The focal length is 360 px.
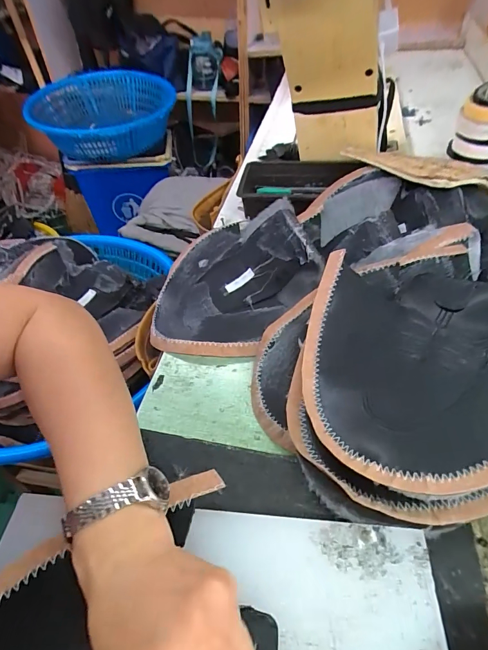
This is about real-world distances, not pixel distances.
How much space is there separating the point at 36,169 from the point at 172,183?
1.412m

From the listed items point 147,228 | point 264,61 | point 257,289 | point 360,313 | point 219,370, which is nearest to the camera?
point 360,313

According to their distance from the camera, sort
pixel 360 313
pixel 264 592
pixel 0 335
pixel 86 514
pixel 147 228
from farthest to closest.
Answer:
1. pixel 147 228
2. pixel 360 313
3. pixel 0 335
4. pixel 264 592
5. pixel 86 514

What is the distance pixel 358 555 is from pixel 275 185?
61.0 cm

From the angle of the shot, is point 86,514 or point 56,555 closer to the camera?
point 86,514

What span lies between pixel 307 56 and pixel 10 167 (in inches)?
89.16

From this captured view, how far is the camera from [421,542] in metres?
0.252

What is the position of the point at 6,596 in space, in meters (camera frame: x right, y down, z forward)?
(-0.150, 0.172, 0.230)

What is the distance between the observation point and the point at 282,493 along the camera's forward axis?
0.987 feet

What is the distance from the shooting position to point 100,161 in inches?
54.91

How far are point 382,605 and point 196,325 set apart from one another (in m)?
0.318

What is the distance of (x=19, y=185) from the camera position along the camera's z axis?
2190mm

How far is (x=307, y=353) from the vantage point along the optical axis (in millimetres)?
374

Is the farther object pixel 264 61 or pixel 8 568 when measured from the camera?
pixel 264 61

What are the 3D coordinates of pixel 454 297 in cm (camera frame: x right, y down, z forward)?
(20.8, -2.7, 35.9)

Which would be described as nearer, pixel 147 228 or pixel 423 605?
pixel 423 605

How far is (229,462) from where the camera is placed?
0.315 meters

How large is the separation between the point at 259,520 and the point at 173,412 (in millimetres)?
156

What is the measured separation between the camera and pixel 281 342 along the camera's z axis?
15.96 inches

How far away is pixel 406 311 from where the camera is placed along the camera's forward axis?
14.22 inches

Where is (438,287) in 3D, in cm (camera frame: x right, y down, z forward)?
(19.9, -3.8, 37.1)

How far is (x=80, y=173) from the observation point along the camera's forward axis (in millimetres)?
1452

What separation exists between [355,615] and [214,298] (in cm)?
34.7
